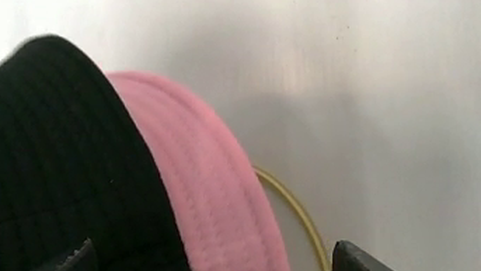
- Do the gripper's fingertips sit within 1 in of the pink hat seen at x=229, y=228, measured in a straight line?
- Yep
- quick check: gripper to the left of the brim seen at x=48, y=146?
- Nope
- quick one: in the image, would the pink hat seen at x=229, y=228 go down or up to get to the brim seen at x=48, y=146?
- Up
